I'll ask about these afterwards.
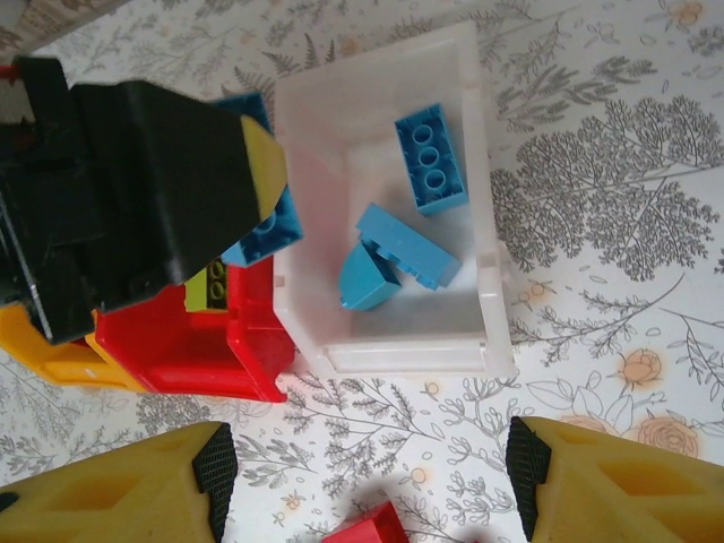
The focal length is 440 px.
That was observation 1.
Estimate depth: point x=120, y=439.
15.0 in.

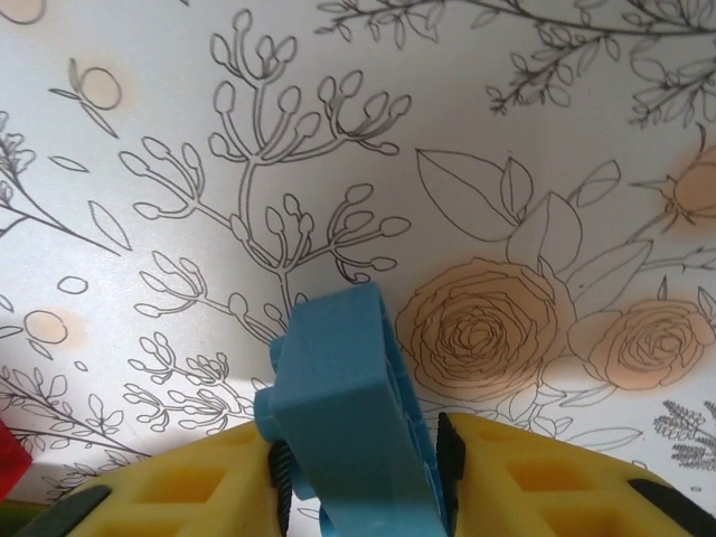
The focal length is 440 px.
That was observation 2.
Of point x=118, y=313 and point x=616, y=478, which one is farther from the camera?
Point x=118, y=313.

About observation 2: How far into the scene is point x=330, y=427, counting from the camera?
2.8 in.

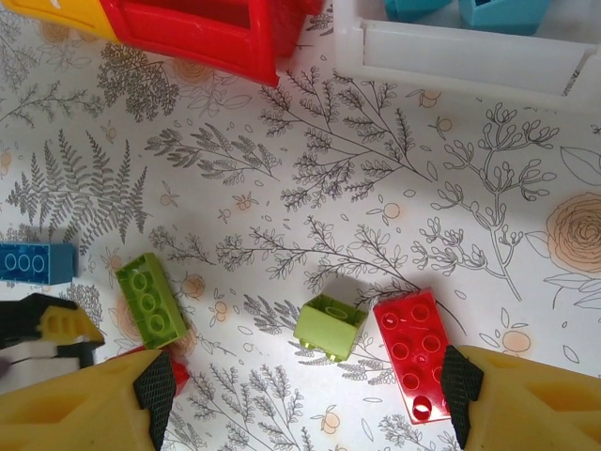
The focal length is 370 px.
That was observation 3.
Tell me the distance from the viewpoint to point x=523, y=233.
7.4 in.

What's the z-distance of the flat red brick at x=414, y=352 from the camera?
7.4 in.

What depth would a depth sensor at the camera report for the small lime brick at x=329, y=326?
7.5 in.

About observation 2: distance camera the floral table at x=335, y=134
3.1 in.

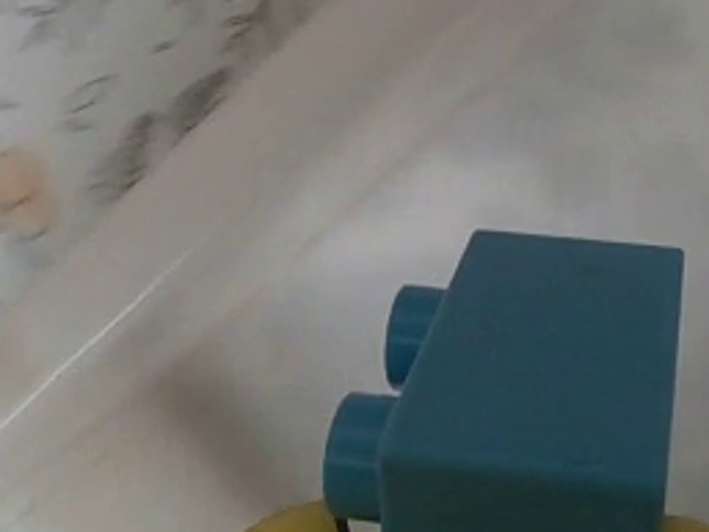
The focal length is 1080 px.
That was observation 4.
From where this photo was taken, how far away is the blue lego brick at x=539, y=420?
3.0 in.

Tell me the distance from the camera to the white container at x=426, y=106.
7.1 in.

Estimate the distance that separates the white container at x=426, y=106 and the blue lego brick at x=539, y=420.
4.4 in.

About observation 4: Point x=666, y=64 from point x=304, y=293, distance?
2.9 in.

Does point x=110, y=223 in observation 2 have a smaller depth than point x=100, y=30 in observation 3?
Yes.

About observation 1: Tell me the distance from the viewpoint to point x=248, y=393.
11.6 in.

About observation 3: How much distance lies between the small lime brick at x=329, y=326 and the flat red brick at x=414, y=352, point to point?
1.8 in.

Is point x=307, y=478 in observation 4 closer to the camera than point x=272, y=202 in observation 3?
Yes.

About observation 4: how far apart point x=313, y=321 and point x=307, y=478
1.1 in.

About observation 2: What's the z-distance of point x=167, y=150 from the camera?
3.2 in.

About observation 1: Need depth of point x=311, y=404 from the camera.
12.3 in.

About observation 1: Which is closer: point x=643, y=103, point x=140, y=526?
Point x=140, y=526.

